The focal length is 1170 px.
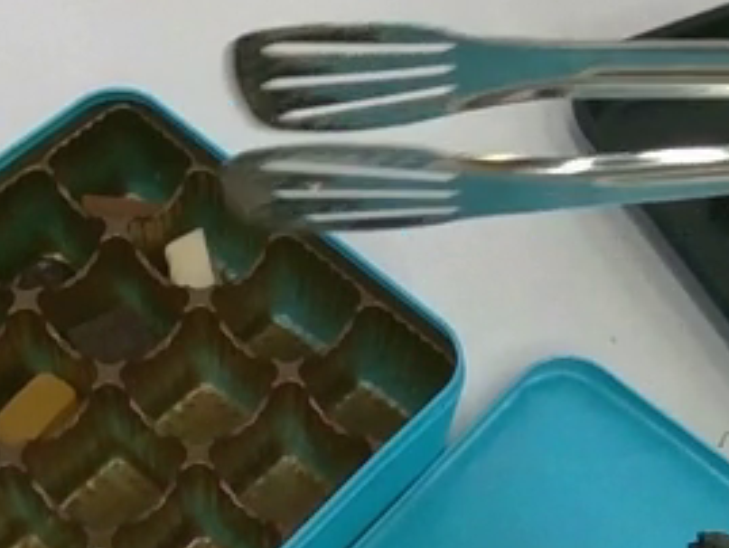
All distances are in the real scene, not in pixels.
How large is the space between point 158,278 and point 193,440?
0.060 m

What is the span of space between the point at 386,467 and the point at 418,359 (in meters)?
0.048

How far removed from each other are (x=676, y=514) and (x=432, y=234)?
15.3cm

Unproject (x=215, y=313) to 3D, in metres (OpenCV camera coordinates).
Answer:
(-0.053, 0.015, 0.414)

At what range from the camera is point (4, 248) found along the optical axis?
0.434 metres

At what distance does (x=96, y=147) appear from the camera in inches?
17.91

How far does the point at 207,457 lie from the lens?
0.403 meters

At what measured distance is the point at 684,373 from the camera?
0.467 metres

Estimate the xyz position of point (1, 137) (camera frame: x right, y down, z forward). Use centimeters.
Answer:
(-15.6, -5.7, 51.0)

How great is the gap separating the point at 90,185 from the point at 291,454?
13.3cm

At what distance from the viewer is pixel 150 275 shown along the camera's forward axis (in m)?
0.426

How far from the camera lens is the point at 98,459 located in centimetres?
41.6

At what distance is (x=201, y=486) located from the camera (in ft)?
1.328

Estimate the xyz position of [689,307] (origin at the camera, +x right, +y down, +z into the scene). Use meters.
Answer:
(0.134, 0.015, 0.486)

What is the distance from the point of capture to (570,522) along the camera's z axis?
16.65 inches

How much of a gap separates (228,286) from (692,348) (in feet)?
0.620

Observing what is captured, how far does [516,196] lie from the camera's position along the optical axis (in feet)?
0.902

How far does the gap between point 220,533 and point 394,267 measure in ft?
0.456
